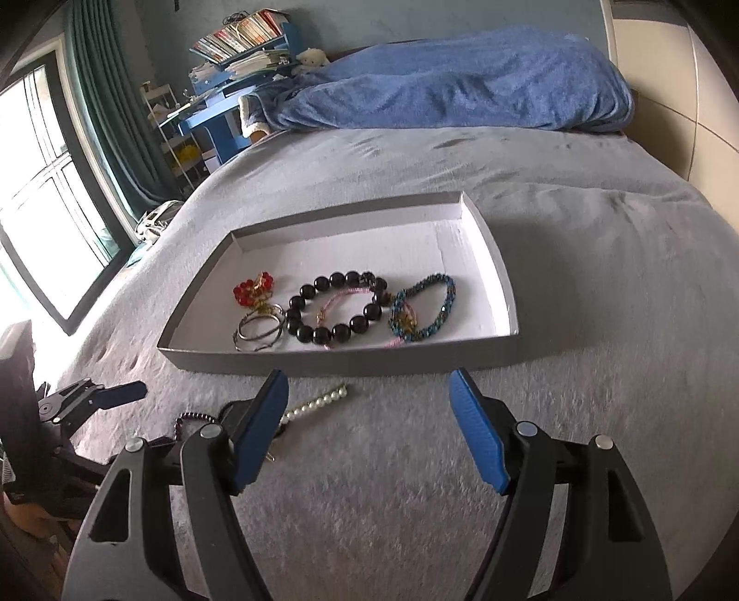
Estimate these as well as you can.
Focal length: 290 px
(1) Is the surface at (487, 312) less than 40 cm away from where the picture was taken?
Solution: Yes.
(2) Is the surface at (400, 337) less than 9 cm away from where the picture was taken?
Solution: No.
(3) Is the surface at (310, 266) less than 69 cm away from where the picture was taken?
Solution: Yes.
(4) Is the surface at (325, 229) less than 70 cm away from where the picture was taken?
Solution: Yes.
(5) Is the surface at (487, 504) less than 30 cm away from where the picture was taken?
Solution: Yes.
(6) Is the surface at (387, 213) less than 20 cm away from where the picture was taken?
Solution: No.
